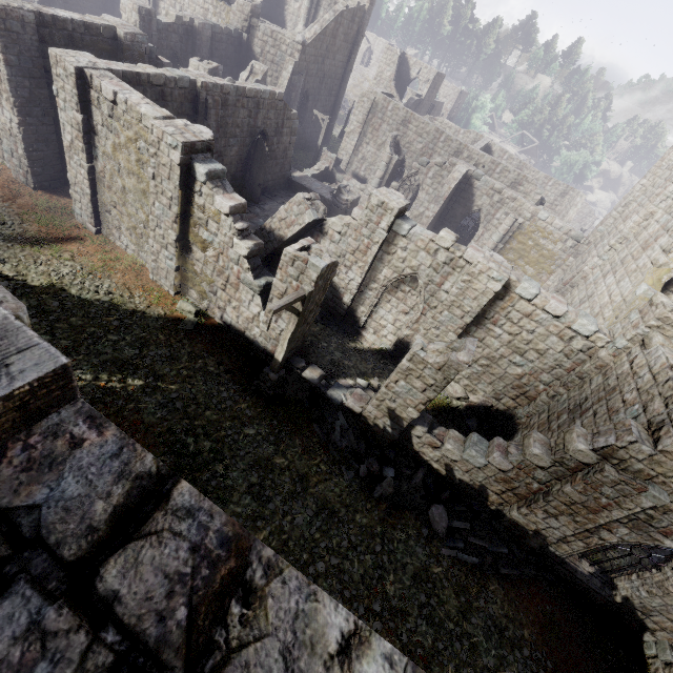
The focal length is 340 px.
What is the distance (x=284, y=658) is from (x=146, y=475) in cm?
68

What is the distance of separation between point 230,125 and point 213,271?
9.74 meters

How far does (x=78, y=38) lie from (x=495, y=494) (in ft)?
75.2

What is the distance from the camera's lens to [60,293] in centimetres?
1156

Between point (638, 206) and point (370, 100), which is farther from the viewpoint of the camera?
point (370, 100)

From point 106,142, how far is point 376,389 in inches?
525

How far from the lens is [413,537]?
33.2 ft

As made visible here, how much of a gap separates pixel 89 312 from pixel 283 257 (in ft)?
23.6

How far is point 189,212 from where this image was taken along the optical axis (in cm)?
1120

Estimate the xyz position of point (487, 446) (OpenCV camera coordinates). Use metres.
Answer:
(4.71, 3.43, 10.49)

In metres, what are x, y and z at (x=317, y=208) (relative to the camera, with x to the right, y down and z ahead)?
(-0.86, -5.67, 14.93)

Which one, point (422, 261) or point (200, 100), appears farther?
point (200, 100)

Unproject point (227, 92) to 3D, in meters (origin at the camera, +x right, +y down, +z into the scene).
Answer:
(-5.06, -11.36, 15.63)

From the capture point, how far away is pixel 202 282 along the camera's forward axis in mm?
12633

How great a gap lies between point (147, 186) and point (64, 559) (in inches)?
530

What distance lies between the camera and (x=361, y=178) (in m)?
30.9

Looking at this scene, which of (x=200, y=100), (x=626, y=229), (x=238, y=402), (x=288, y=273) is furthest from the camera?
(x=626, y=229)

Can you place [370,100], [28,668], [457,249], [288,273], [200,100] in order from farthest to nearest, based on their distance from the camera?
[370,100], [200,100], [457,249], [288,273], [28,668]

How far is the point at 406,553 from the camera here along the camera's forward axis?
973 centimetres

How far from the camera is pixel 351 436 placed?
11.4m

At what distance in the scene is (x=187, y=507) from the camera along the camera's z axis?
111 cm

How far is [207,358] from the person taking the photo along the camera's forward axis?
1199 centimetres

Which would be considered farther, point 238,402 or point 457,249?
point 457,249
